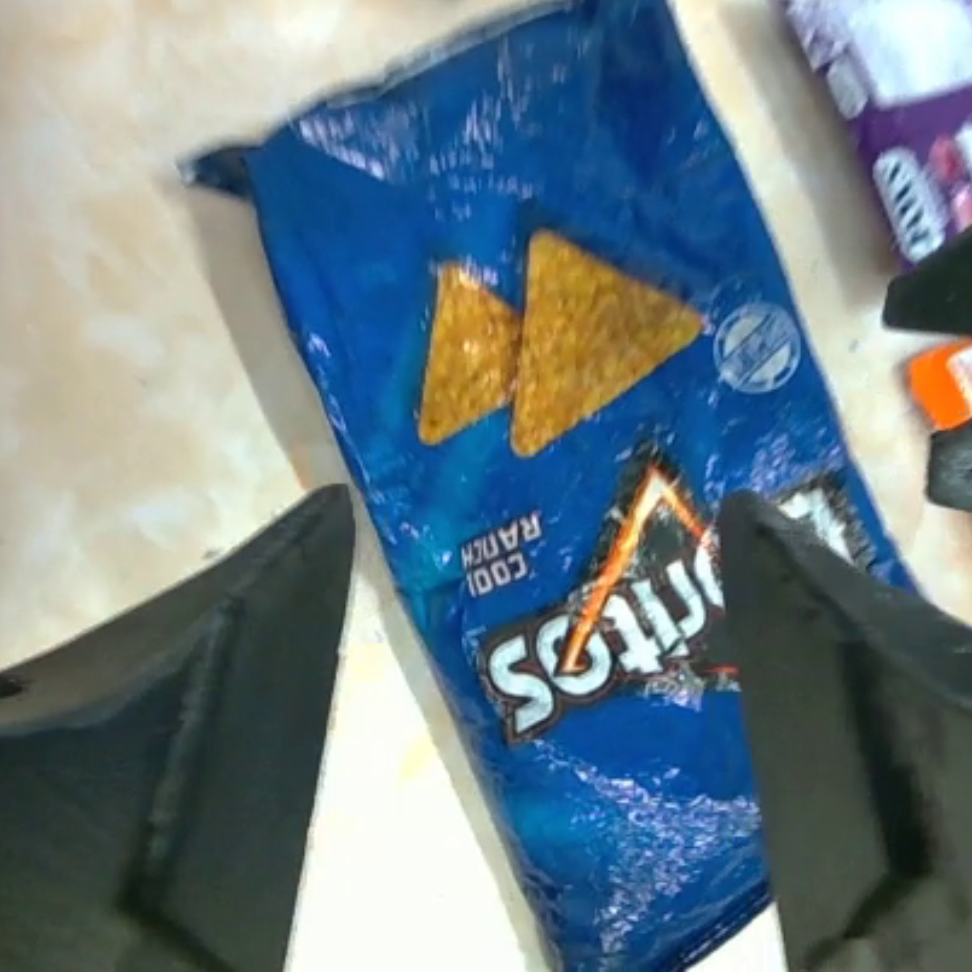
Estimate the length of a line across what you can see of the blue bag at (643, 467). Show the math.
Real size ≈ 15.5 cm
Opposite edges: (398, 582), (823, 383)
Size in pixels = √((823 - 398)² + (582 - 383)²) = 469 px
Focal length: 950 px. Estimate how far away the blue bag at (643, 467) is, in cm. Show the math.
Depth = focal length · real size / size in pixels = 950 · 15.5 / 469 = 31.4 cm
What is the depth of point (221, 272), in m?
0.31
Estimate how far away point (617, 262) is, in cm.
32.6
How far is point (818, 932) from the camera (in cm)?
10.5
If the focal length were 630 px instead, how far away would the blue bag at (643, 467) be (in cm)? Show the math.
Depth = focal length · real size / size in pixels = 630 · 15.5 / 469 = 20.8 cm
